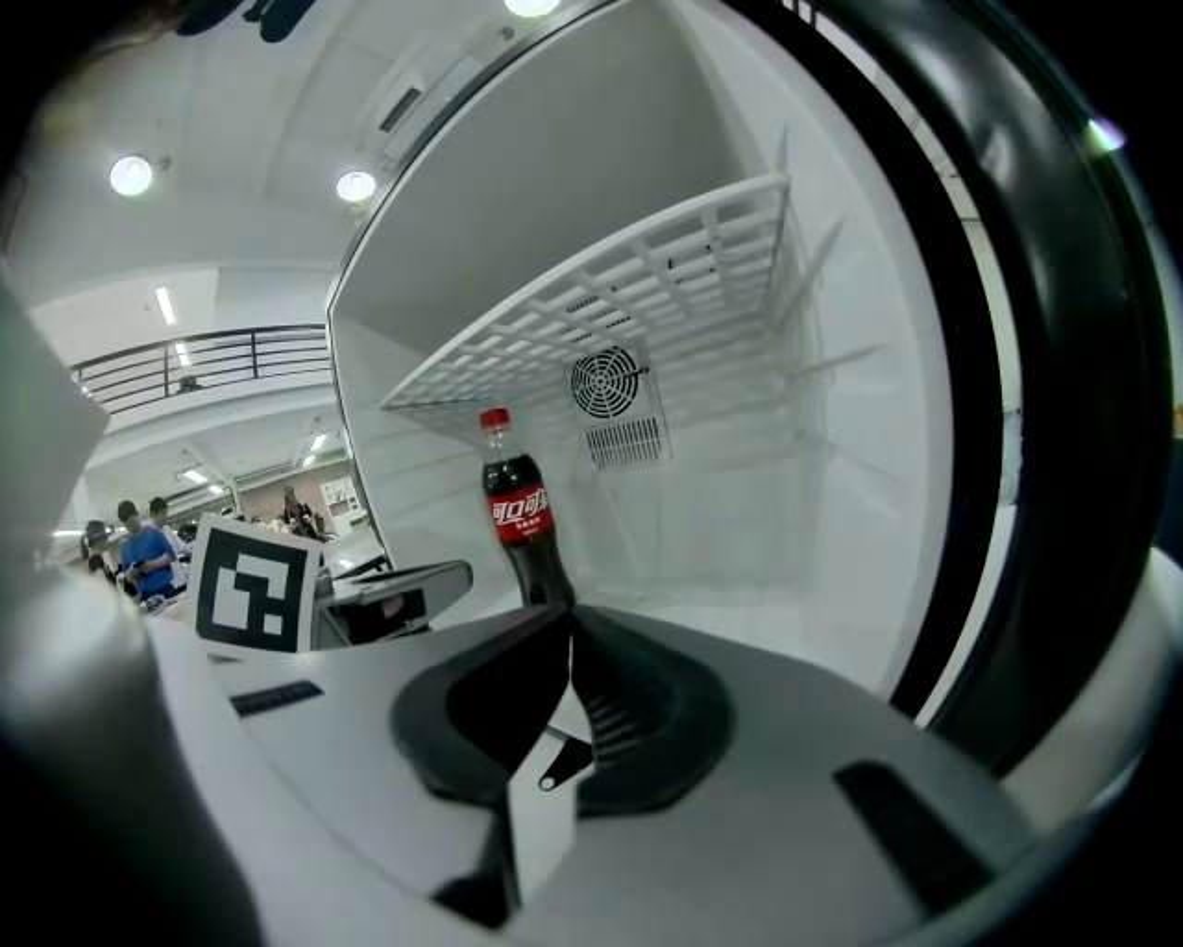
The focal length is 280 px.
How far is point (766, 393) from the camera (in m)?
0.226
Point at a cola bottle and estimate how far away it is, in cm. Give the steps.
Location: (520, 504)
Edges: (492, 518), (547, 502)
Span in pixels = √((547 - 492)² + (518 - 502)²) = 57 px
True span ≈ 5.7 cm
Distance = focal length × true span / span in pixels = 280 × 5.7 / 57 = 28.0 cm
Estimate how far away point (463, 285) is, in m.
0.242
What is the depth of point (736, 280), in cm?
15.8
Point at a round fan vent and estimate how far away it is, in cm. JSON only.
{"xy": [605, 380], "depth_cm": 29.2}
